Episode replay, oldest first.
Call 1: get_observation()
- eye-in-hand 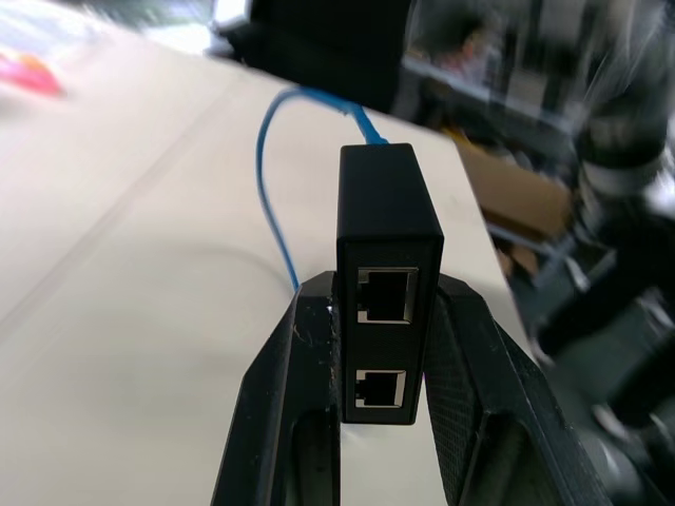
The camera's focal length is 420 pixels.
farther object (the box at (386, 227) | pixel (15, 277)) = pixel (15, 277)
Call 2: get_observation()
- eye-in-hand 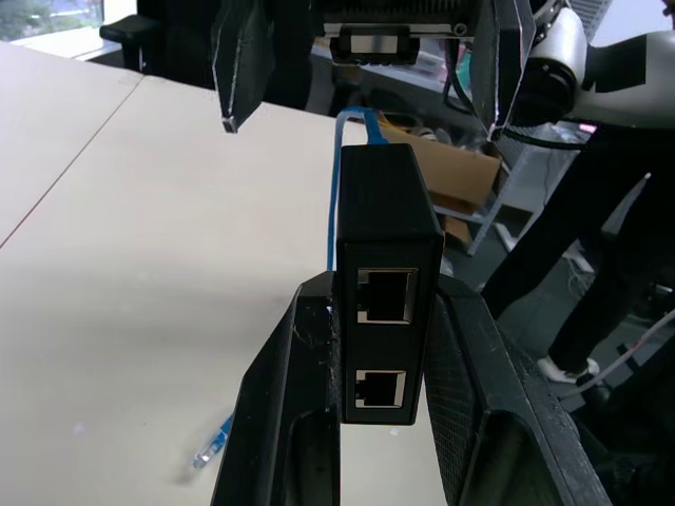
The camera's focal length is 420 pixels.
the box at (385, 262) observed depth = 7.9 centimetres
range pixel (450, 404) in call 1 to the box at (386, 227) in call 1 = 3.3 centimetres
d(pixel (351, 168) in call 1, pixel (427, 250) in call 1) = 3.1 centimetres
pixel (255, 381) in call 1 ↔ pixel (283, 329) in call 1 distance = 1.2 centimetres
